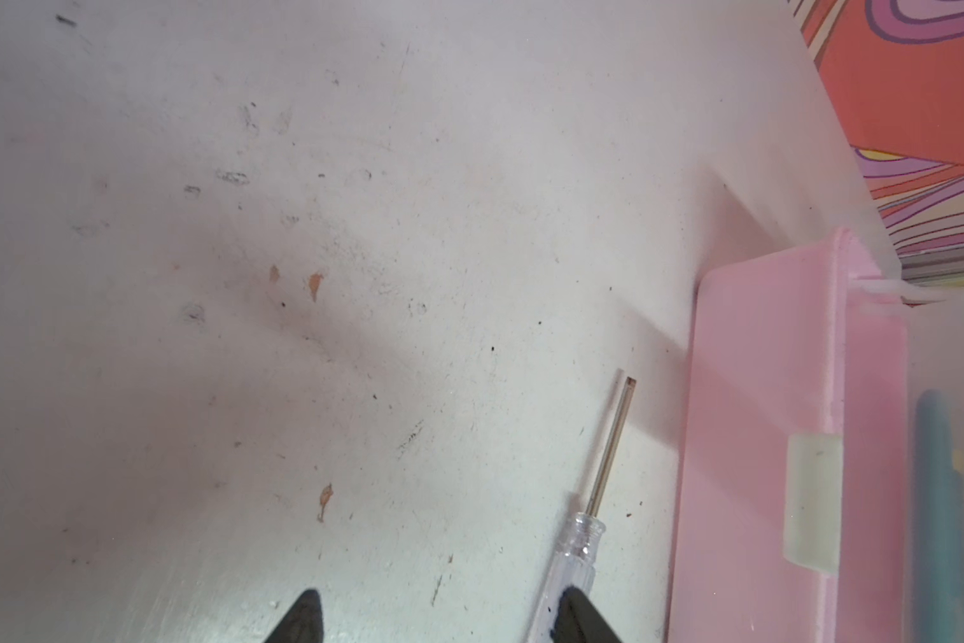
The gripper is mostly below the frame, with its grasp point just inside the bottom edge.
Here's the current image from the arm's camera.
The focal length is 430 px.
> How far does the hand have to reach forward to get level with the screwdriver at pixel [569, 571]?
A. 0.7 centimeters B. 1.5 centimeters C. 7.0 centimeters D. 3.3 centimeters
C
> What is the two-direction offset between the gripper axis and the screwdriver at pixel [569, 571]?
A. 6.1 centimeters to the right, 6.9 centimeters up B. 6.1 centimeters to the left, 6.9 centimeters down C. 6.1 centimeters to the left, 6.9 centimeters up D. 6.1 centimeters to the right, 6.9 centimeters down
D
